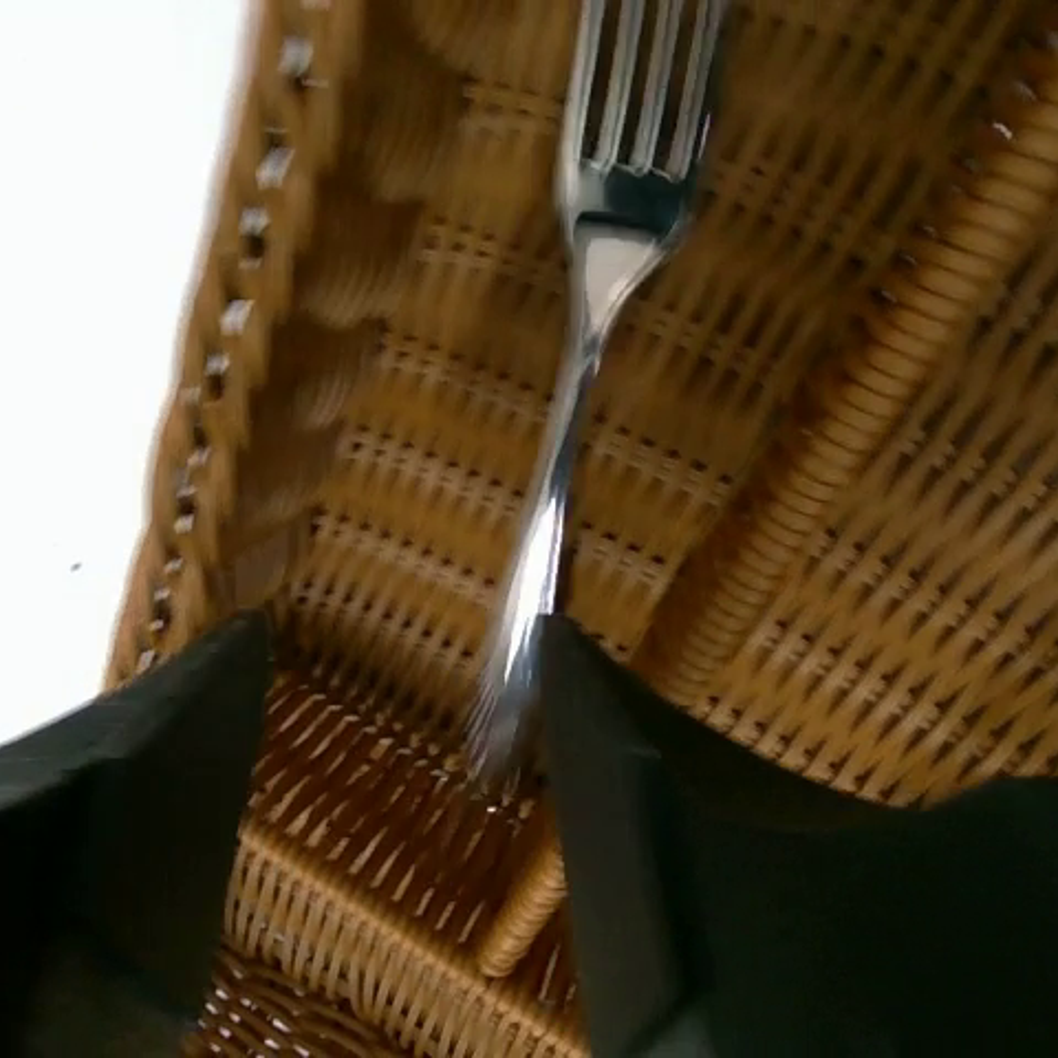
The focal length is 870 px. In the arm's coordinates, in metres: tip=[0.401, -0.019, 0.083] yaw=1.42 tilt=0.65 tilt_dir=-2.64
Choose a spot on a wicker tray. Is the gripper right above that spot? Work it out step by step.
Wicker tray: pixel (378, 307)
Going straight down, the gripper lands at: (517, 523)
Offset right in the picture ≈ -0.030 m
Offset up in the picture ≈ 0.048 m
Picture right, in the arm's axes = (cos(yaw), sin(yaw)) = (cos(1.42), sin(1.42)) = (0.150, 0.989)
Picture up, in the arm's axes = (-sin(yaw), cos(yaw)) = (-0.989, 0.150)
Move = offset right · picture right + offset up · picture up = -0.030 · (0.150, 0.989) + 0.048 · (-0.989, 0.150) = (-0.052, -0.022) m
Target = tip + move = (0.401, -0.019) + (-0.052, -0.022) = (0.349, -0.041) m
Distance to move = √((-0.052)² + (-0.022)²) = 0.056 m
Lined up (within 0.02 m)? 0.056 ≥ 0.02, so no
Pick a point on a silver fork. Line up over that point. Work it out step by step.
Silver fork: pixel (622, 188)
Going straight down, the gripper lands at: (517, 523)
Offset right in the picture ≈ 0.020 m
Offset up in the picture ≈ 0.072 m
Picture right, in the arm's axes = (cos(yaw), sin(yaw)) = (cos(1.42), sin(1.42)) = (0.150, 0.989)
Picture up, in the arm's axes = (-sin(yaw), cos(yaw)) = (-0.989, 0.150)
Move = offset right · picture right + offset up · picture up = 0.020 · (0.150, 0.989) + 0.072 · (-0.989, 0.150) = (-0.068, 0.031) m
Target = tip + move = (0.401, -0.019) + (-0.068, 0.031) = (0.333, 0.012) m
Distance to move = √((-0.068)² + 0.031²) = 0.075 m
Lined up before moving (within 0.02 m)? 0.075 ≥ 0.02, so no
